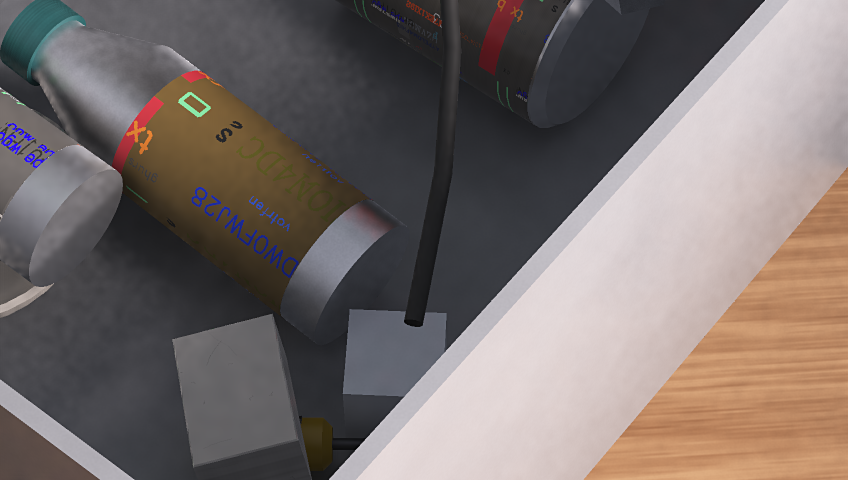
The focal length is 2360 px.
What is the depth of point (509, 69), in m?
0.822
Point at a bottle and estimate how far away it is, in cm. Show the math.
Position in the image: (212, 169)
Opposite edges: (15, 20), (376, 296)
Apparent span = √((376 - 15)² + (296 - 20)²) = 454 px
Actual span ≈ 15.9 cm
Depth = focal length · actual span / apparent span = 2360 · 15.9 / 454 = 82.7 cm
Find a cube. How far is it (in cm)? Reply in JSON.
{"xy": [385, 363], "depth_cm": 77.5}
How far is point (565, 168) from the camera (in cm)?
85.6
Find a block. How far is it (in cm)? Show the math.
Position in the image: (240, 403)
Opposite edges: (185, 418), (294, 396)
Apparent span = √((294 - 185)² + (418 - 396)²) = 111 px
Actual span ≈ 3.5 cm
Depth = focal length · actual span / apparent span = 2360 · 3.5 / 111 = 74.4 cm
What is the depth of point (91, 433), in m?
0.799
